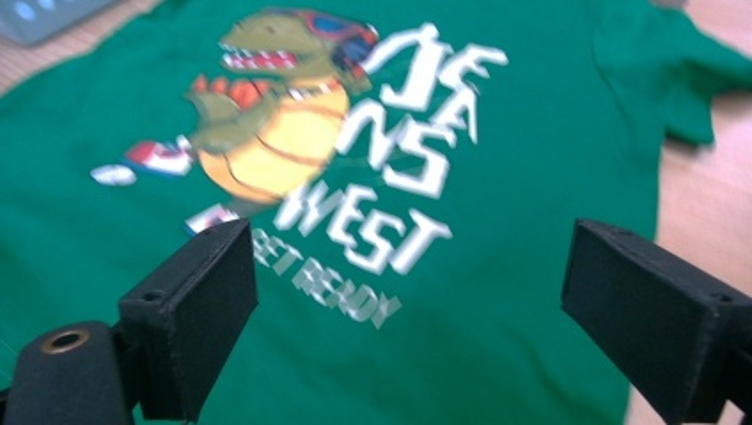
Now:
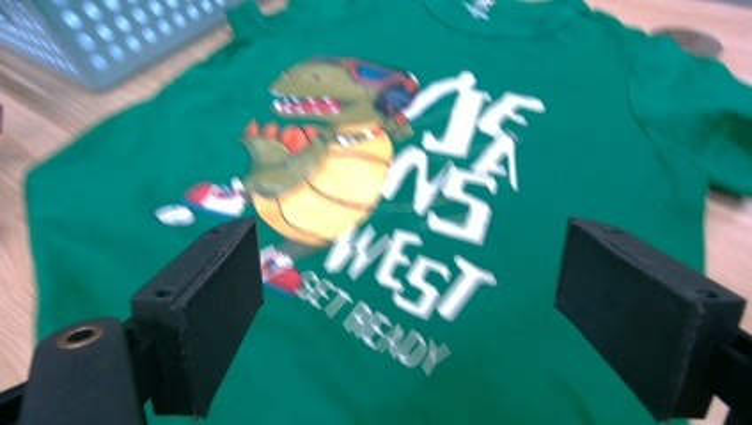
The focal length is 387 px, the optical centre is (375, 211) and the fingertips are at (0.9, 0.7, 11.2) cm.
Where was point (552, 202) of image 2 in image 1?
[511, 155]
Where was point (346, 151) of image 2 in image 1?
[300, 105]
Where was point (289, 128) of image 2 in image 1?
[240, 83]
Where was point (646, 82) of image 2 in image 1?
[611, 33]
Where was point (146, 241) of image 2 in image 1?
[80, 203]
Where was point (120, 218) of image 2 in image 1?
[52, 180]
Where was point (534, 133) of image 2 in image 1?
[496, 85]
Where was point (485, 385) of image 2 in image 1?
[435, 336]
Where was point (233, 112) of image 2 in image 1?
[179, 67]
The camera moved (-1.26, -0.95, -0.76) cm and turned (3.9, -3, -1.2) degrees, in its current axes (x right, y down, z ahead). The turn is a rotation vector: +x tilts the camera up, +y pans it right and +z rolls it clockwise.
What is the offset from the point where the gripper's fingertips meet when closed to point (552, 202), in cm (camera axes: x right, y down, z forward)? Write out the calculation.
Same point in image 1: (511, 155)
Lens distortion: small
With the camera's turn undone = (511, 155) rotated by (-3.9, 3, 1.2) degrees = (534, 184)
Shift in x = 534 - 552 = -18 px
Pixels from centre = 534 - 375 = 159 px
Depth = (focal length * move right - pixels from centre * move ahead) / shift = (387 * (-1.26) - 159 * (-0.76)) / (-18) = (-487.62 - (-120.84)) / (-18) = -366.78 / (-18) = 20.4 cm
Right of the camera = (x - centre x) * depth / focal length = (552 - 375) * 20.4 / 387 = 9.3 cm
Down from the camera = (y - centre y) * depth / focal length = (202 - 211) * 20.4 / 387 = -0.5 cm
From the fingertips = (right, down, depth) - fingertips = (9.3, -0.5, 20.4) - (0.9, 0.7, 11.2) = (8.4, -1.2, 9.2) cm
If I closed now, would that point be between the fingertips? no
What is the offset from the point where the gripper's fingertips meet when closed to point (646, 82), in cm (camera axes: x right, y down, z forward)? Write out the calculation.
Same point in image 1: (611, 33)
Lens distortion: small
With the camera's turn undone = (611, 33) rotated by (-3.9, 3, 1.2) degrees = (636, 64)
Shift in y = 64 - 82 = -18 px
Pixels from centre = 64 - 211 = -147 px
Depth = (focal length * move down - pixels from centre * move ahead) / shift = (387 * (-0.95) - (-147) * (-0.76)) / (-18) = (-367.65 - 111.72) / (-18) = -479.37 / (-18) = 26.6 cm
Right of the camera: about 18.8 cm
Down from the camera: about -9.1 cm
From the fingertips = (right, down, depth) - fingertips = (18.8, -9.1, 26.6) - (0.9, 0.7, 11.2) = (17.9, -9.8, 15.4) cm
If I closed now, would that point be between the fingertips? no
